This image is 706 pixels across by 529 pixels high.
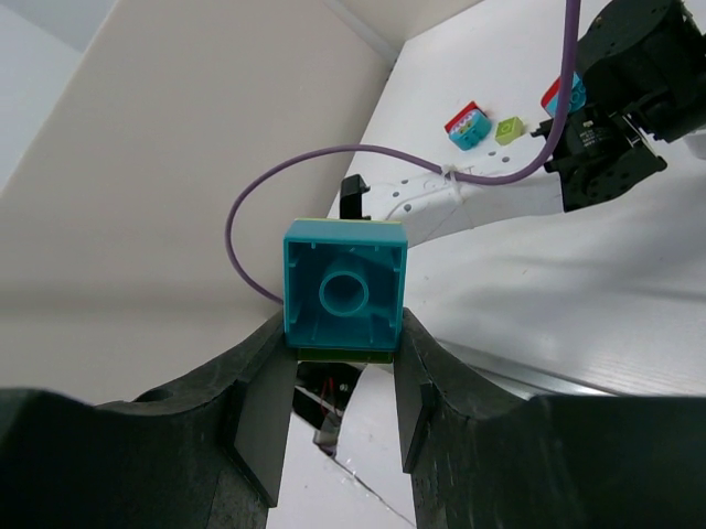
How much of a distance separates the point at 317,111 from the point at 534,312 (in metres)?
0.754

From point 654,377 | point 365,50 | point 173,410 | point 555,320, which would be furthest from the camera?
point 365,50

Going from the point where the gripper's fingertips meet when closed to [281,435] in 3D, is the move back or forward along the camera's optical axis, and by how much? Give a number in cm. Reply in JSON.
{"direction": "back", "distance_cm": 3.4}

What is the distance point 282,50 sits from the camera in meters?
0.989

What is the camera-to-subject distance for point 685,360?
1.209 ft

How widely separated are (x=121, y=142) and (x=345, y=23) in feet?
2.013

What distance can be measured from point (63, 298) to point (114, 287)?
8.2cm

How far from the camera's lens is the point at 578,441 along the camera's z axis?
0.105 feet

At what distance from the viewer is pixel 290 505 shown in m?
0.670

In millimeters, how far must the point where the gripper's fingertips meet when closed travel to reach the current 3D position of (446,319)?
466

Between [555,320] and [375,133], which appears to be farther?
[375,133]

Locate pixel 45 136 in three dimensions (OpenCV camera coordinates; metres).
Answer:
(-0.556, -0.220, 0.750)

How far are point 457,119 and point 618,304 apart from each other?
414 mm

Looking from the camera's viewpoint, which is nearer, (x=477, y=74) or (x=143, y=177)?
(x=477, y=74)

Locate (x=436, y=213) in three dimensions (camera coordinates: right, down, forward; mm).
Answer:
(67, -44, 394)

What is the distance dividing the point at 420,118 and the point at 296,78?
33.6cm

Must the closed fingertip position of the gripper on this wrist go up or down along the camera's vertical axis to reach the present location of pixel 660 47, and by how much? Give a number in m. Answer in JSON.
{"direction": "up", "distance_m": 0.156}

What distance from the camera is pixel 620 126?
1.071 ft

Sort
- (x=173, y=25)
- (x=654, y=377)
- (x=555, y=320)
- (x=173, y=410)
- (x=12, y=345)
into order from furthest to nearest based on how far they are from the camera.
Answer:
1. (x=173, y=25)
2. (x=12, y=345)
3. (x=555, y=320)
4. (x=654, y=377)
5. (x=173, y=410)

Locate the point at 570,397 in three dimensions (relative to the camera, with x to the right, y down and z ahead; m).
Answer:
(0.017, 0.011, 0.034)

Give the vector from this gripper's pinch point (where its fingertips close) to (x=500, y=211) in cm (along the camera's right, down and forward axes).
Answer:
(13.0, -6.5, 24.1)

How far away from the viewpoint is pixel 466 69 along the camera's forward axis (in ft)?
2.696

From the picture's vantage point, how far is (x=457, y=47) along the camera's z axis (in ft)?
2.898

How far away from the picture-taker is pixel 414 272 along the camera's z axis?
0.685 m

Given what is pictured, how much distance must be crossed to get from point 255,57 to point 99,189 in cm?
43.4

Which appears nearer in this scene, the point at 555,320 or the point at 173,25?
the point at 555,320

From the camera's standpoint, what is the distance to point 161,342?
34.06 inches
